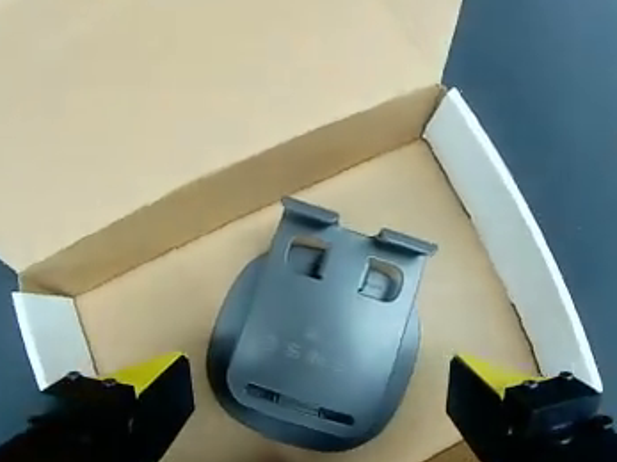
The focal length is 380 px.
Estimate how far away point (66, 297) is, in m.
0.142
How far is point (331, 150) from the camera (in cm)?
13.9
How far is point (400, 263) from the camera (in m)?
0.135
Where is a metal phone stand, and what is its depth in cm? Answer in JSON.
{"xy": [319, 343], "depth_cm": 12.8}
